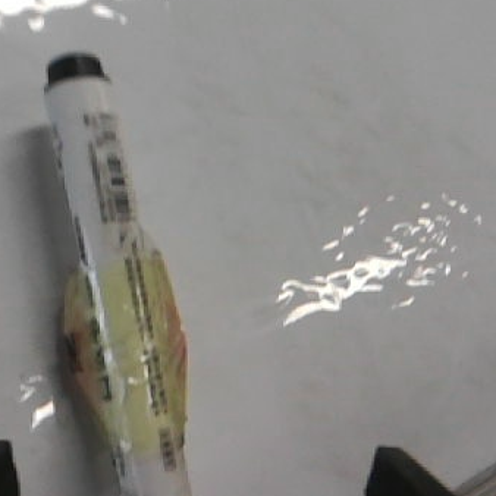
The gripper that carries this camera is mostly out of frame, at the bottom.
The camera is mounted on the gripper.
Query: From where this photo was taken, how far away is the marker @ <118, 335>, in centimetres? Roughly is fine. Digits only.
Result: 15
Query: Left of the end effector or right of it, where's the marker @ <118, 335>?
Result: left
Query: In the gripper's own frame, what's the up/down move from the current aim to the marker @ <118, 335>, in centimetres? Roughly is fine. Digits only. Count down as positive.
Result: -1
